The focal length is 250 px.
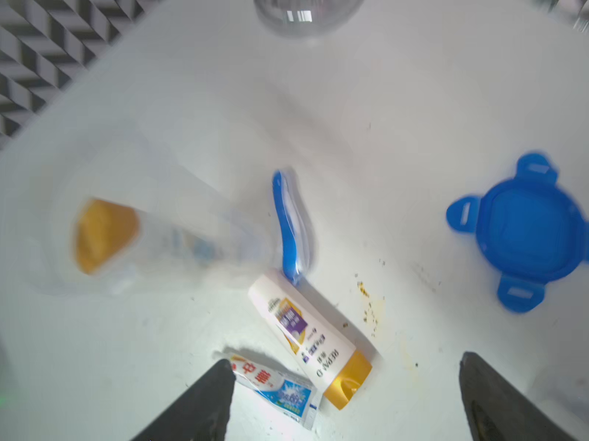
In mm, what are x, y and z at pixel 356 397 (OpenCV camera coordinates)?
(53, 139, 196)

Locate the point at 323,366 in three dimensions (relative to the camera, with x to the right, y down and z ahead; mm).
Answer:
(23, 108, 190)

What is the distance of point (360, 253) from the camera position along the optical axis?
0.749 ft

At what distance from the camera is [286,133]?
11.52 inches

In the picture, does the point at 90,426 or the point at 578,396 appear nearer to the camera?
the point at 578,396

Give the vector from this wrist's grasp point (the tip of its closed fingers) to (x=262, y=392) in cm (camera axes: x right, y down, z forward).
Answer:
(-4.1, 7.9, 11.4)

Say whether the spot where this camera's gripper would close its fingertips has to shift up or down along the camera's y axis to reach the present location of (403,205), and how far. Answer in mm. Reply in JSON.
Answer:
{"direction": "up", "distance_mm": 68}

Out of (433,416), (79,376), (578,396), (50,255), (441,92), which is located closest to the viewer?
(433,416)

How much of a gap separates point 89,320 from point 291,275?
0.23 m

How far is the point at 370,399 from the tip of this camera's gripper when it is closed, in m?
0.14

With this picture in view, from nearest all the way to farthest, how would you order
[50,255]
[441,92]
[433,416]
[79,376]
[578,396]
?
[433,416], [578,396], [441,92], [79,376], [50,255]

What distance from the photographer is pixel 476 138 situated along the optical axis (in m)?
0.23

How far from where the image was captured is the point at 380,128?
260 millimetres

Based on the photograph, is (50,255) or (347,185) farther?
(50,255)

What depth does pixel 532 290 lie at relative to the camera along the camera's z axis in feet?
0.57

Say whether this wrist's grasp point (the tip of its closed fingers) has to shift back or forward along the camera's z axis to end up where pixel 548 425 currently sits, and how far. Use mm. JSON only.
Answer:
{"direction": "back", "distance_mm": 50}

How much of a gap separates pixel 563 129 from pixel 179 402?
1.132 feet

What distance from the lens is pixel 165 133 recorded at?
13.59 inches

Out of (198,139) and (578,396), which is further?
(198,139)

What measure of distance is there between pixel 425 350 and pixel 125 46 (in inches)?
21.66

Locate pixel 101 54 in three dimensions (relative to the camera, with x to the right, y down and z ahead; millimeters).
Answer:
(-285, -232, 433)

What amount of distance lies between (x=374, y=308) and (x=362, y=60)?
267 millimetres

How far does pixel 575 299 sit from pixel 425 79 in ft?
0.79

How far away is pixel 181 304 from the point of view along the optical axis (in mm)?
268

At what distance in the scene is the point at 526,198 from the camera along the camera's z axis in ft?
0.64

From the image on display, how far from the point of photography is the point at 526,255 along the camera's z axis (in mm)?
179

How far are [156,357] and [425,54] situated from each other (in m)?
0.42
